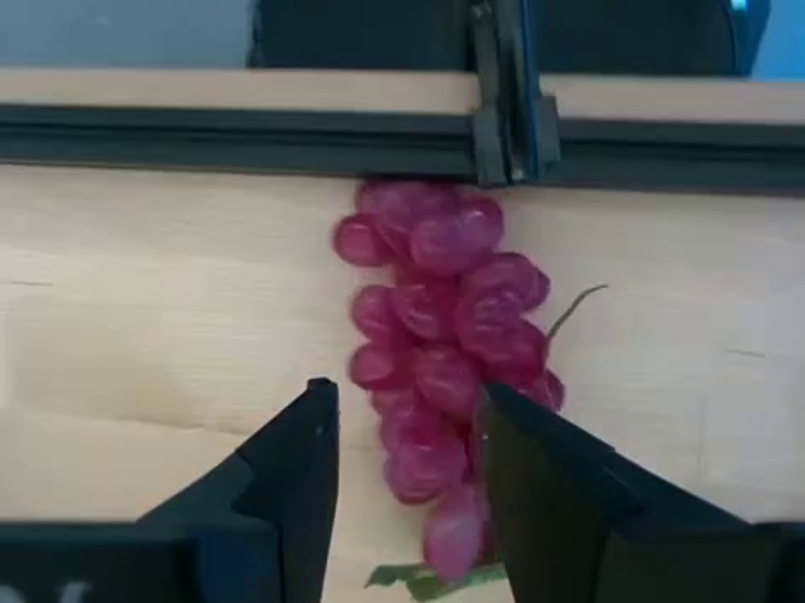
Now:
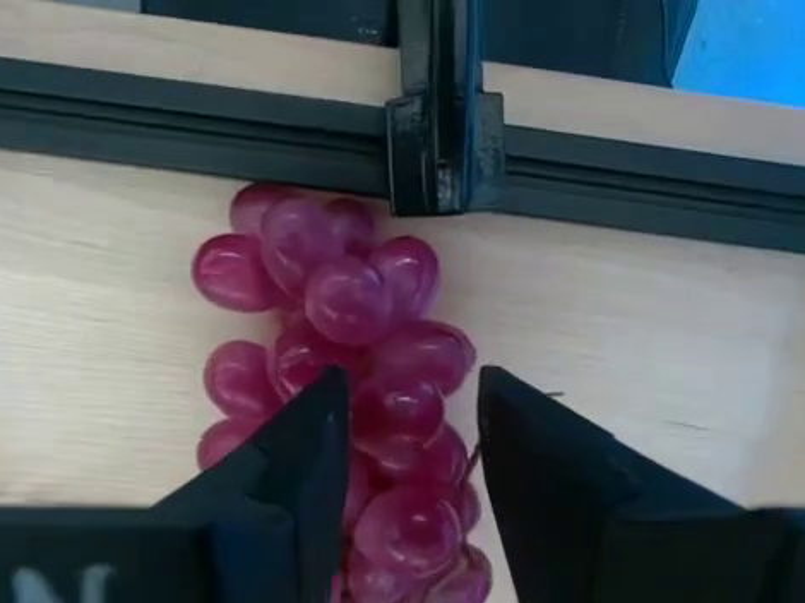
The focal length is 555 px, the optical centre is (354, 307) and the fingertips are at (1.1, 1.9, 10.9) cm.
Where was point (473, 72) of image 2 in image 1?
[531, 82]
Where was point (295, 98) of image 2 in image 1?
[403, 113]
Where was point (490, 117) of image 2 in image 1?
[547, 113]
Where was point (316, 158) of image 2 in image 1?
[421, 154]
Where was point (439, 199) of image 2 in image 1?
[513, 175]
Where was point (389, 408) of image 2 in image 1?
[482, 316]
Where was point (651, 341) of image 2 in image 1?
[700, 280]
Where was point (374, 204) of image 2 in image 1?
[468, 186]
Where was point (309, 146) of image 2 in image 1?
[415, 146]
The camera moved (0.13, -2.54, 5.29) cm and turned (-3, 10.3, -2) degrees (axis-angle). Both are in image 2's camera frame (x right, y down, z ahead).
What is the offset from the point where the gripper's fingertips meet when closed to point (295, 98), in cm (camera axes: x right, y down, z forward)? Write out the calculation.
Same point in image 1: (403, 113)
Lens distortion: small, but the point shifts too little to triangulate reliably
Depth by eye ≈ 12.8 cm
Right of the camera = (x − centre x) × depth / focal length = (295 − 354) × 12.8 / 555 = -1.4 cm
Down from the camera = (y − centre y) × depth / focal length = (98 − 307) × 12.8 / 555 = -4.8 cm
From the fingertips = (right, down, depth) − fingertips = (-1.4, -4.8, 12.8) − (1.1, 1.9, 10.9) = (-2.5, -6.7, 1.9) cm
Between the fingers? no
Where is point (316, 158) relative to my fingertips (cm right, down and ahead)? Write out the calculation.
Same point in image 1: (421, 154)
Lens distortion: small
Without the rotation = (421, 154) rotated by (3, -10.3, 2) degrees = (327, 124)
Shift in y = 124 − 158 = -34 px
Pixels from centre = 124 − 307 = -183 px
Depth = (focal length × move down − pixels from centre × move ahead) / shift = (555 × (-2.54) − (-183) × 5.29) / (-34) = (-1409.7 − (-968.07)) / (-34) = -441.63 / (-34) = 13.0 cm
Right of the camera = (x − centre x) × depth / focal length = (316 − 354) × 13.0 / 555 = -0.9 cm
Down from the camera = (y − centre y) × depth / focal length = (158 − 307) × 13.0 / 555 = -3.5 cm
From the fingertips = (right, down, depth) − fingertips = (-0.9, -3.5, 13.0) − (1.1, 1.9, 10.9) = (-2.0, -5.4, 2.1) cm
Between the fingers? no
